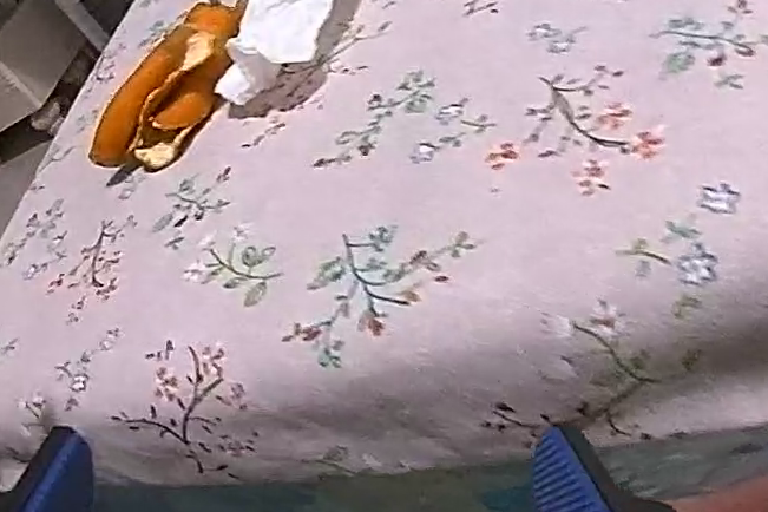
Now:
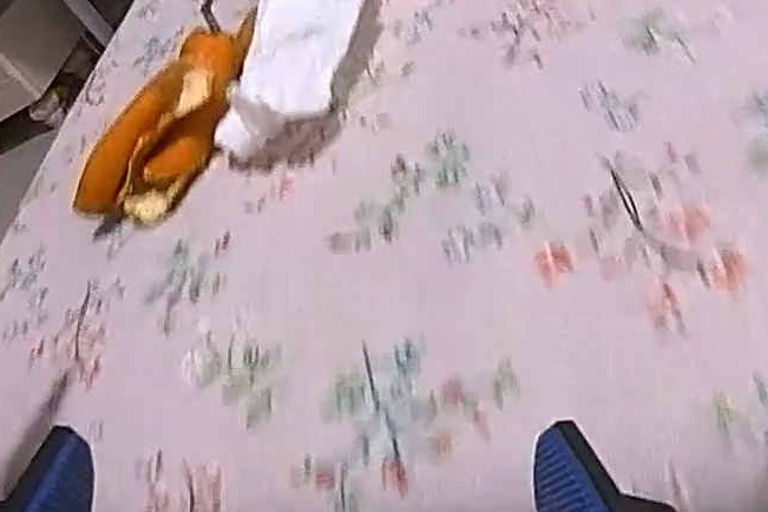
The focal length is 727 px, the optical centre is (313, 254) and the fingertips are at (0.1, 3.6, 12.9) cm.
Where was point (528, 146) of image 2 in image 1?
[483, 76]
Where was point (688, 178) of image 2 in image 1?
[615, 86]
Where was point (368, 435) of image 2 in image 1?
[348, 297]
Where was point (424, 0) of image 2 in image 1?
out of view
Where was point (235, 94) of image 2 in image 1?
[234, 48]
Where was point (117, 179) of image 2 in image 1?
[129, 131]
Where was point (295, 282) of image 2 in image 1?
[286, 195]
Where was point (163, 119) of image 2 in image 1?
[171, 76]
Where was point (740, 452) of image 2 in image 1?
[656, 275]
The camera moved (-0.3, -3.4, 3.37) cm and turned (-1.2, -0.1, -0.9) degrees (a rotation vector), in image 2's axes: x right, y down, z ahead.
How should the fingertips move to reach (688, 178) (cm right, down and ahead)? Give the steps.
Same point in image 1: (615, 86)
Lens distortion: too large to triangulate
Depth ≈ 16.2 cm
Right of the camera ≈ 9.3 cm
Down from the camera ≈ -1.9 cm
From the fingertips = (right, down, depth) − fingertips = (9.3, -1.9, 16.2) − (0.1, 3.6, 12.9) = (9.2, -5.5, 3.3) cm
Between the fingers? no
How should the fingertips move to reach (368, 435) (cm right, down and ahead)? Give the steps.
Same point in image 1: (348, 297)
Lens distortion: small
Corrected for the turn = (348, 297) rotated by (1.2, 0.1, 0.9) degrees = (349, 282)
Disparity in y = 282 − 435 = -153 px
Pixels from centre = 282 − 254 = 28 px
Depth = (focal length × move down − pixels from centre × move ahead) / disparity = (727 × (-3.4) − 28 × 3.37) / (-153) = (-2471.8 − 94.36) / (-153) = -2566.16 / (-153) = 16.8 cm
Right of the camera = (x − centre x) × depth / focal length = (368 − 313) × 16.8 / 727 = 1.3 cm
Down from the camera = (y − centre y) × depth / focal length = (435 − 254) × 16.8 / 727 = 4.2 cm
From the fingertips = (right, down, depth) − fingertips = (1.3, 4.2, 16.8) − (0.1, 3.6, 12.9) = (1.2, 0.6, 3.9) cm
Between the fingers? no
